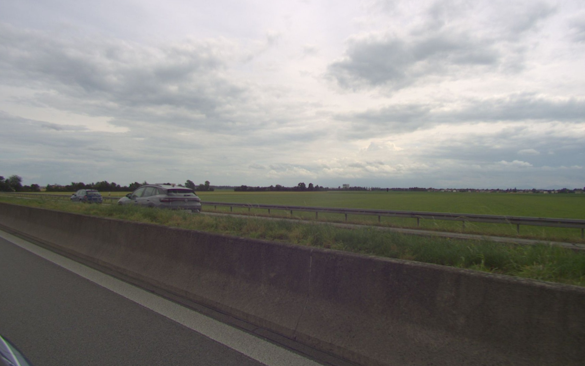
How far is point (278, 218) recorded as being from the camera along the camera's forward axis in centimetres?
621

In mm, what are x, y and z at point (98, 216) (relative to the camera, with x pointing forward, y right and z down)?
(7943, -4400, 734)

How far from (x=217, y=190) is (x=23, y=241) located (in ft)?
17.2

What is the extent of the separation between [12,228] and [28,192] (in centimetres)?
8123

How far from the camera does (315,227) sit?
50.3ft

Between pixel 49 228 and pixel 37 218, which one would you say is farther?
pixel 37 218

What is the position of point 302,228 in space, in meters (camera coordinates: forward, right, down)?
(15.13, 0.42, 1.88)

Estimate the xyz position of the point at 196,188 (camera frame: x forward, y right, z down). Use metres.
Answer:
(11.57, -3.16, 0.19)

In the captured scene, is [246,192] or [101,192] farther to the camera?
[101,192]

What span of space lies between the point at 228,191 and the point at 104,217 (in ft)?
13.3

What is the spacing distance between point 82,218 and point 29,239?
3.42 meters

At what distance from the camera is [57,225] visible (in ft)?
29.1

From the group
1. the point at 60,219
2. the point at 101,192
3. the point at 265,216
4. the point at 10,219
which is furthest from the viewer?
the point at 101,192

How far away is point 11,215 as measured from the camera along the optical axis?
12616mm

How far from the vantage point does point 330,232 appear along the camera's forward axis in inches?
534

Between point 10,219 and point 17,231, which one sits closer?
point 17,231

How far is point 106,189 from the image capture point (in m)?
28.6

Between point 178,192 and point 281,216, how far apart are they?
25.9ft

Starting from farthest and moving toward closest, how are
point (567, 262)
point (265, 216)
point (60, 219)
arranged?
point (60, 219)
point (265, 216)
point (567, 262)

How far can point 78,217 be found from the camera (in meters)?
7.98

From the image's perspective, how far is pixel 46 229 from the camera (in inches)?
371

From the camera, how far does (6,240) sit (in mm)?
9715

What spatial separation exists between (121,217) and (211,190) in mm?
3831
